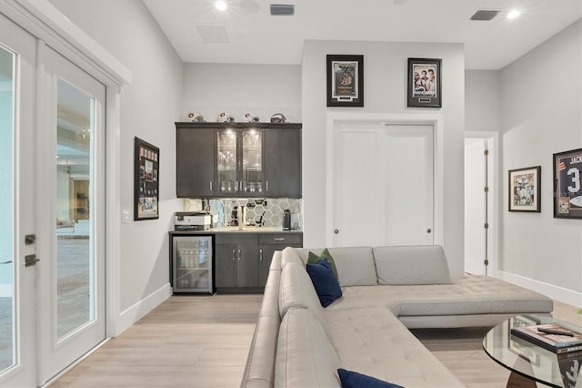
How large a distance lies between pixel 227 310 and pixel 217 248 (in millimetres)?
969

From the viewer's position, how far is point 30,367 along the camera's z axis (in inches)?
84.1

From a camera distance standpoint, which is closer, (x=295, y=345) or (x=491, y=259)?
(x=295, y=345)

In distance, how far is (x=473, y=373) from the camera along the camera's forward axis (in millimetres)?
2396

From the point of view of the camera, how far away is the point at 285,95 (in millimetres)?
5188

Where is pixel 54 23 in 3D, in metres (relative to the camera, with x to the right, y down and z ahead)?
(-1.62, -1.17, 2.20)

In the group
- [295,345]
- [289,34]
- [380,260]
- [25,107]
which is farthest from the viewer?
[289,34]

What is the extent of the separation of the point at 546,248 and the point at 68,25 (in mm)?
5924

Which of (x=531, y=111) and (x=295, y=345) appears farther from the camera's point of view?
(x=531, y=111)

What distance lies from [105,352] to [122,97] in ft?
7.78

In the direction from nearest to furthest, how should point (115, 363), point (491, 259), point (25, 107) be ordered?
1. point (25, 107)
2. point (115, 363)
3. point (491, 259)

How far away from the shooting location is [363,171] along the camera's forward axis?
14.5ft

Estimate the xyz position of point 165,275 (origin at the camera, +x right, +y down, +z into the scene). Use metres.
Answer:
(-1.71, 1.11, 4.39)

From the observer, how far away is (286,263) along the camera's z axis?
2455 millimetres

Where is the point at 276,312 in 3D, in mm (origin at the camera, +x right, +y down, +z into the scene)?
(-68, 571, 1543)

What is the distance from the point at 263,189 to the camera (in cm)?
484

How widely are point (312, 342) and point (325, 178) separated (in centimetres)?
325

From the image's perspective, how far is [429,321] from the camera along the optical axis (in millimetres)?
2828

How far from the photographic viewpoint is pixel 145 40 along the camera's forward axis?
12.1 feet

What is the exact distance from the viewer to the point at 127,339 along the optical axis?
305 centimetres

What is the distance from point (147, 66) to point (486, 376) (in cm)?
445

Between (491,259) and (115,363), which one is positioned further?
(491,259)

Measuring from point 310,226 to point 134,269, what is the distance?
2.15m
